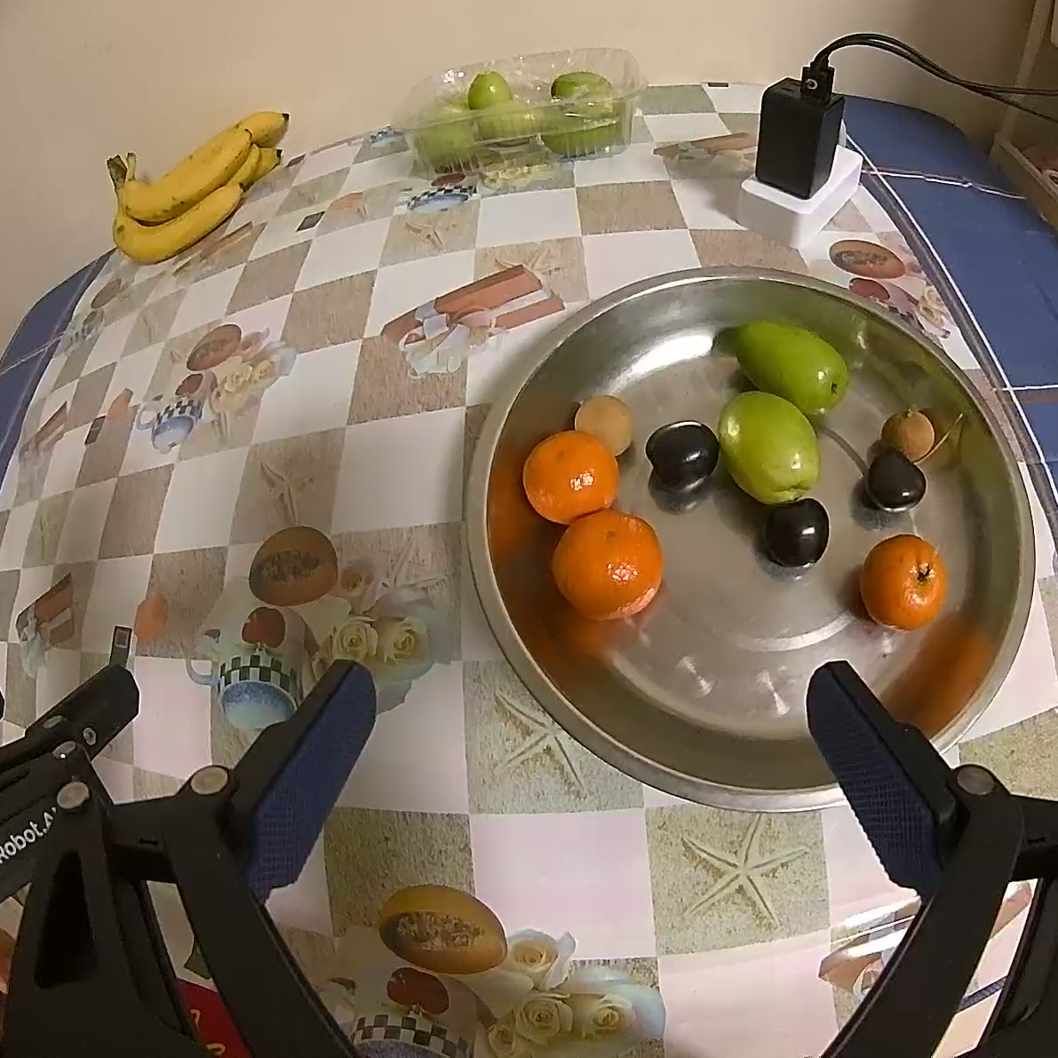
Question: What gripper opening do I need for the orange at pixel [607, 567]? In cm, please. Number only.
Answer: 3.9

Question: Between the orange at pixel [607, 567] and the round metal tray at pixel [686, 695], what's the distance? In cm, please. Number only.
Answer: 6.0

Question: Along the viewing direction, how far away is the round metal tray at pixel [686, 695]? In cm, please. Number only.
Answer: 19.7

